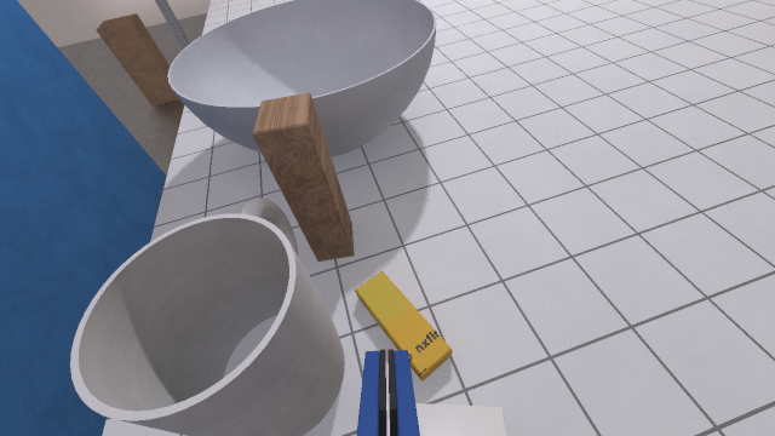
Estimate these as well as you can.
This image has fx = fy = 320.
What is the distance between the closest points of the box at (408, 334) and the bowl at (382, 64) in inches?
3.8
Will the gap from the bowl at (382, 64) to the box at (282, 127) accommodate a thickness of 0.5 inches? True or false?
True.
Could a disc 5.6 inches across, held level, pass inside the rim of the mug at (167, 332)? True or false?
False.
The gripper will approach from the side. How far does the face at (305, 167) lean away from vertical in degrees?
0
